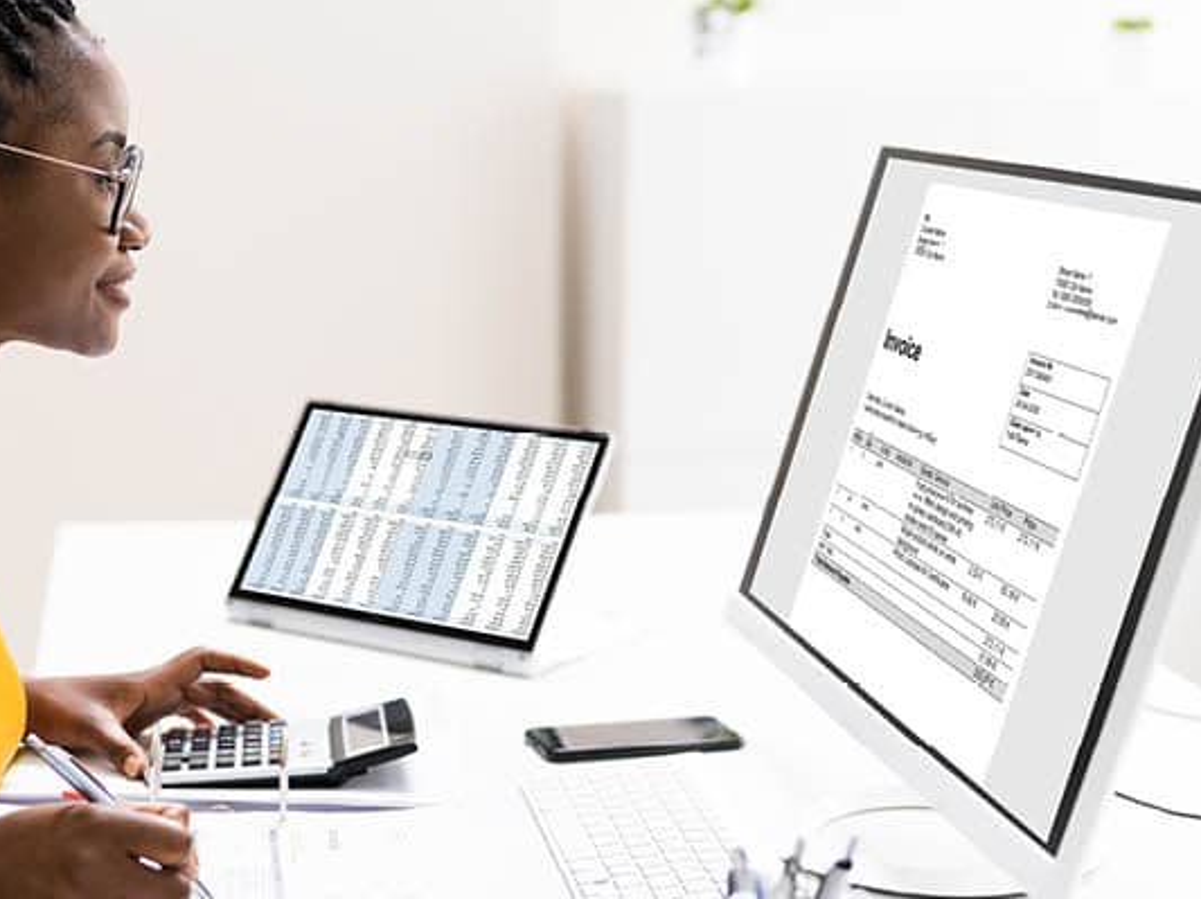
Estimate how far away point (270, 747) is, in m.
1.349
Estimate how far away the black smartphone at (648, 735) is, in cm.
140.0
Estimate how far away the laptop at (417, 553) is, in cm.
165.2
